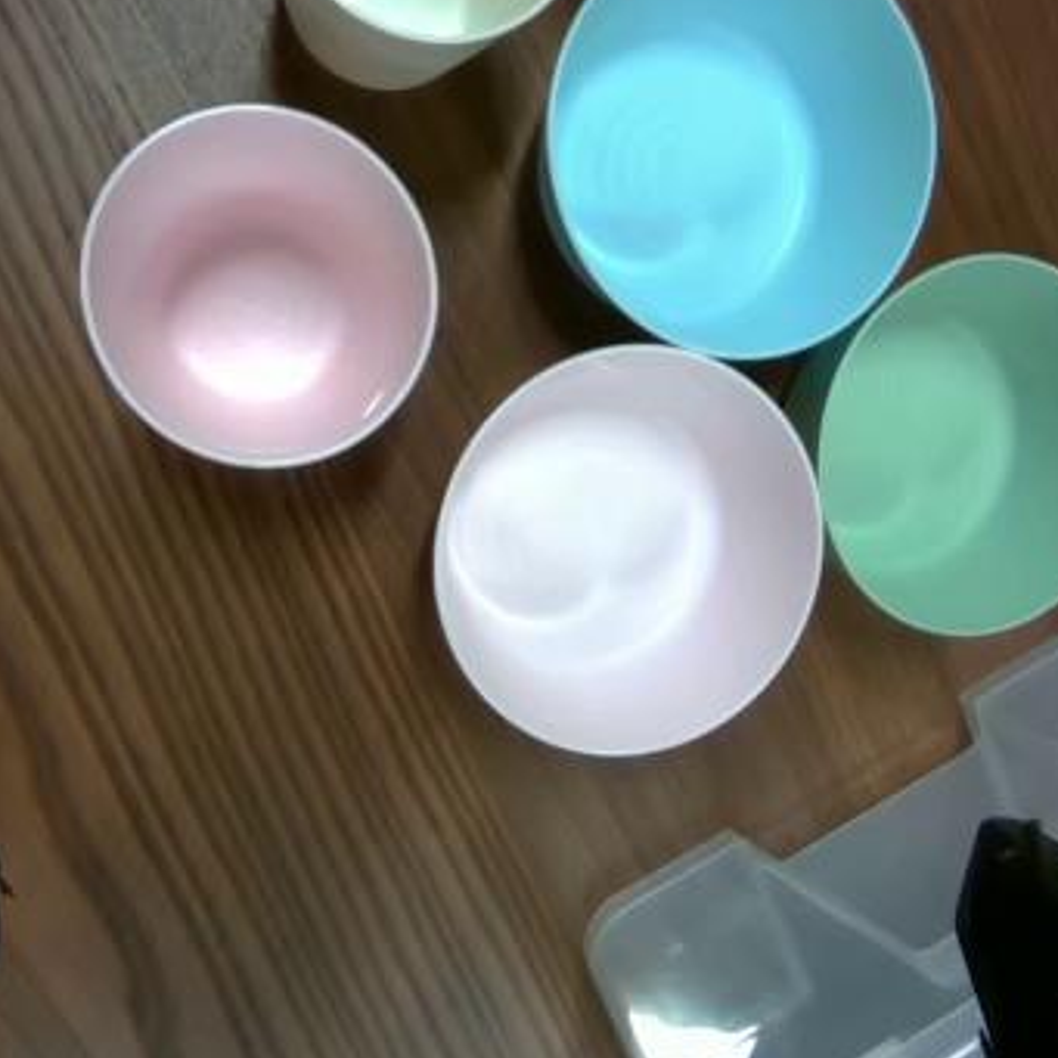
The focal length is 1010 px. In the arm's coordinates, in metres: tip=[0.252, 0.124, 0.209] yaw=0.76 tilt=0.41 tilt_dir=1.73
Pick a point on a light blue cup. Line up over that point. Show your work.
Light blue cup: pixel (743, 131)
Spot straight below the gripper: (309, 534)
Gap right in the picture ≈ 0.139 m
Gap up in the picture ≈ 0.129 m
Picture right, in the arm's axes = (cos(yaw), sin(yaw)) = (cos(0.76), sin(0.76)) = (0.725, 0.689)
Picture up, in the arm's axes = (-sin(yaw), cos(yaw)) = (-0.689, 0.725)
Move = gap right × picture right + gap up × picture up = 0.139 × (0.725, 0.689) + 0.129 × (-0.689, 0.725) = (0.012, 0.189) m
New position = tip + move = (0.252, 0.124) + (0.012, 0.189) = (0.264, 0.313) m
Length of the move = √(0.012² + 0.189²) = 0.189 m
Already lined up (within 0.02 m)? 0.189 ≥ 0.02, so no
